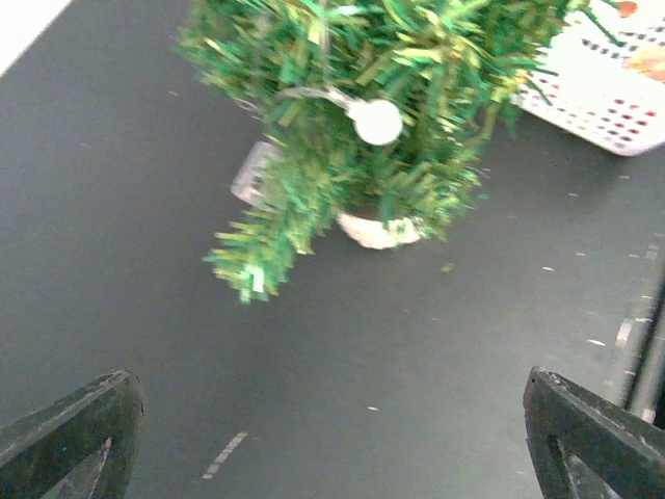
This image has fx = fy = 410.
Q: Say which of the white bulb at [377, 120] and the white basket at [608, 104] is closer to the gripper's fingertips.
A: the white bulb
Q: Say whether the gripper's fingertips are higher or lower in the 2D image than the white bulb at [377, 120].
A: lower
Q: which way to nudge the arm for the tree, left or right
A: right
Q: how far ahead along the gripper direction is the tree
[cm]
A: 5.0 cm
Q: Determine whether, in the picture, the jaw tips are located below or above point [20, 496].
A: above
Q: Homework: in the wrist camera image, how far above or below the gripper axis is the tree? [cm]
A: up by 7.0 cm
